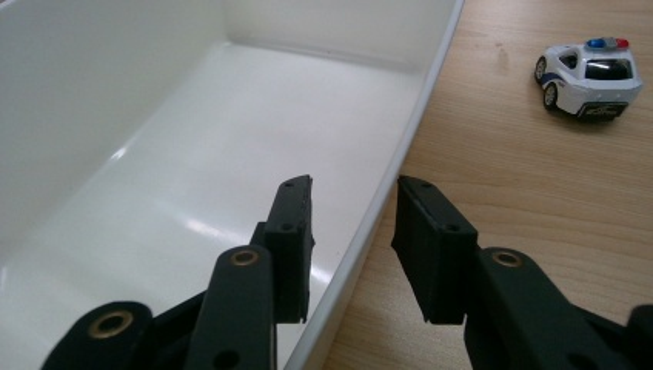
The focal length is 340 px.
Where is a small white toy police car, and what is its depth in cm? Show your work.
Pixel: (589, 79)
Edge pixels: (581, 46), (595, 118)
Size in pixels = √((595 - 581)² + (118 - 46)²) = 73 px
Real size ≈ 4.3 cm
Distance from the camera = focal length × real size / size in pixels = 340 × 4.3 / 73 = 20.0 cm
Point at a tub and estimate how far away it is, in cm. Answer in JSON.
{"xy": [180, 102], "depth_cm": 24.9}
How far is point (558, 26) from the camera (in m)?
0.262
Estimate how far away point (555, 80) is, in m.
0.203
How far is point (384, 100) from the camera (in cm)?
23.3
